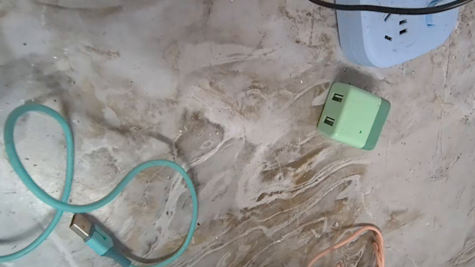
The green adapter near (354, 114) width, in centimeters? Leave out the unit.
4.9
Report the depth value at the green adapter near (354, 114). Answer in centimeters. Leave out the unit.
24.8
